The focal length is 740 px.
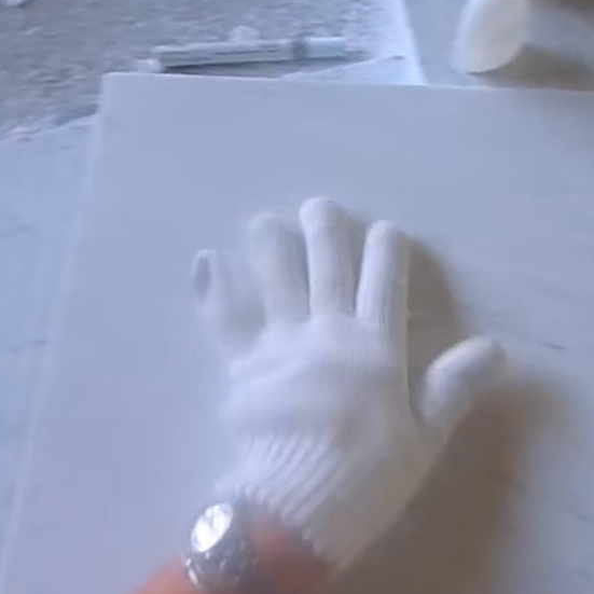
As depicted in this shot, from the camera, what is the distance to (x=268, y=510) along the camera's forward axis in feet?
1.056

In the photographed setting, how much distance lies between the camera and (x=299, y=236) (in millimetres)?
404

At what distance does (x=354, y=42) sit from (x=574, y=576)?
0.400 meters

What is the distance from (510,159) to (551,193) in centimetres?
3.1

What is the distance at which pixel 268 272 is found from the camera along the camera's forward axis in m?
0.396

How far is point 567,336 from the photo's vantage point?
398 millimetres

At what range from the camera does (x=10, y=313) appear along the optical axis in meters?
0.535

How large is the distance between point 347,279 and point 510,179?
0.117 meters

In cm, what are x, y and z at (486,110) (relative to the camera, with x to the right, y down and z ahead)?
(11.2, -11.0, 42.1)

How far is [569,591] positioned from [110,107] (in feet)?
1.213

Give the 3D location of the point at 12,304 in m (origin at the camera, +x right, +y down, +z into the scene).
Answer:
(-0.188, 0.004, 0.537)

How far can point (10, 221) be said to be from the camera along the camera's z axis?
1.814 ft

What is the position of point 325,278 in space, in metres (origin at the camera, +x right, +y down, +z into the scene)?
(0.016, -0.010, 0.390)

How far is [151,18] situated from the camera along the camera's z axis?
59.4 centimetres

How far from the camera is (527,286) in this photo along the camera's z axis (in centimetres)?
40.6

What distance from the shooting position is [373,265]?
0.385 m
